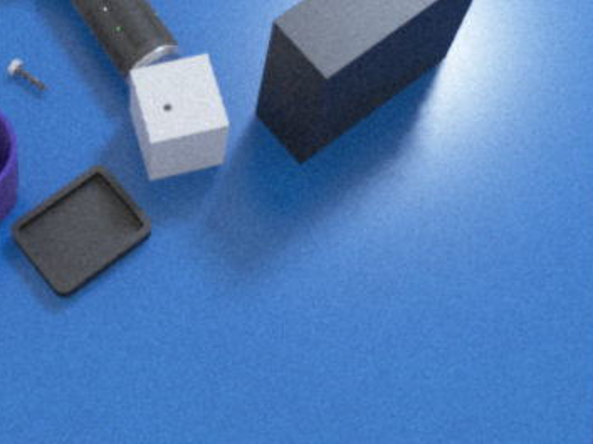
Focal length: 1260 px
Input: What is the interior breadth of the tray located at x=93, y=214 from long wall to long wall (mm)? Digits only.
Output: 60
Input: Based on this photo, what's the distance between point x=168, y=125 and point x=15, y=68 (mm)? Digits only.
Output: 159
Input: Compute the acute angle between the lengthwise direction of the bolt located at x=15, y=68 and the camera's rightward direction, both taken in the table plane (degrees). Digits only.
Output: 35
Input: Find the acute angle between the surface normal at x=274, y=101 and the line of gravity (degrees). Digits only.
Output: 90
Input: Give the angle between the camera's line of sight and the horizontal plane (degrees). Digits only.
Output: 68
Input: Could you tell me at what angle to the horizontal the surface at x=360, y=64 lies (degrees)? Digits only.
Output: 89
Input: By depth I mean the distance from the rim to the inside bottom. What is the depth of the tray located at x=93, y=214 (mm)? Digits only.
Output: 10
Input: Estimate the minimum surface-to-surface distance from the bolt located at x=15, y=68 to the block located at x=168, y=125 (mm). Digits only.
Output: 70
